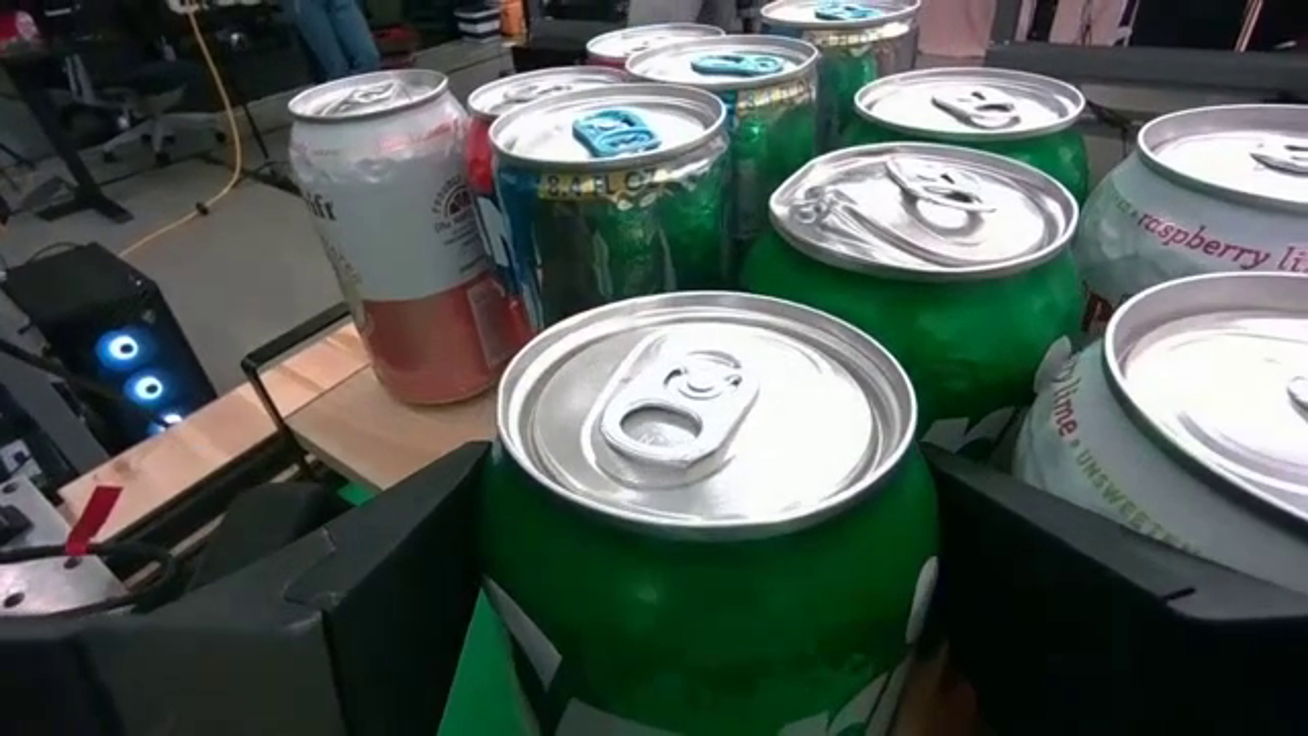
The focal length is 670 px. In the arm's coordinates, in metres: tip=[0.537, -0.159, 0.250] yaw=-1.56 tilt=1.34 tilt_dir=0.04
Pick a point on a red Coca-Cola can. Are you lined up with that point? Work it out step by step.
Red Coca-Cola can: pixel (493, 93)
Going straight down, the gripper lands at: (714, 475)
Offset right in the picture ≈ -0.058 m
Offset up in the picture ≈ 0.150 m
Picture right, in the arm's axes = (cos(yaw), sin(yaw)) = (cos(-1.56), sin(-1.56)) = (0.011, -1.000)
Picture up, in the arm's axes = (-sin(yaw), cos(yaw)) = (1.000, 0.011)
Move = offset right × picture right + offset up × picture up = -0.058 × (0.011, -1.000) + 0.150 × (1.000, 0.011) = (0.149, 0.060) m
Goal = tip + move = (0.537, -0.159) + (0.149, 0.060) = (0.686, -0.099) m
Distance to move = √(0.149² + 0.060²) = 0.161 m
Lined up (within 0.02 m)? 0.161 ≥ 0.02, so no
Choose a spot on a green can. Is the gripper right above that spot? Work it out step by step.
Green can: pixel (710, 493)
Going straight down, the gripper lands at: (714, 475)
Offset right in the picture ≈ 0.000 m
Offset up in the picture ≈ -0.026 m
Picture right, in the arm's axes = (cos(yaw), sin(yaw)) = (cos(-1.56), sin(-1.56)) = (0.011, -1.000)
Picture up, in the arm's axes = (-sin(yaw), cos(yaw)) = (1.000, 0.011)
Move = offset right × picture right + offset up × picture up = 0.000 × (0.011, -1.000) + (-0.026) × (1.000, 0.011) = (-0.026, 0.000) m
Goal = tip + move = (0.537, -0.159) + (-0.026, 0.000) = (0.511, -0.159) m
Distance to move = √((-0.026)² + 0.000²) = 0.026 m
Lined up (within 0.02 m)? 0.026 ≥ 0.02, so no
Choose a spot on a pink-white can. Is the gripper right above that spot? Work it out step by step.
Pink-white can: pixel (379, 133)
Going straight down, the gripper lands at: (714, 475)
Offset right in the picture ≈ -0.095 m
Offset up in the picture ≈ 0.138 m
Picture right, in the arm's axes = (cos(yaw), sin(yaw)) = (cos(-1.56), sin(-1.56)) = (0.011, -1.000)
Picture up, in the arm's axes = (-sin(yaw), cos(yaw)) = (1.000, 0.011)
Move = offset right × picture right + offset up × picture up = -0.095 × (0.011, -1.000) + 0.138 × (1.000, 0.011) = (0.137, 0.097) m
Goal = tip + move = (0.537, -0.159) + (0.137, 0.097) = (0.674, -0.062) m
Distance to move = √(0.137² + 0.097²) = 0.168 m
Lined up (within 0.02 m)? 0.168 ≥ 0.02, so no
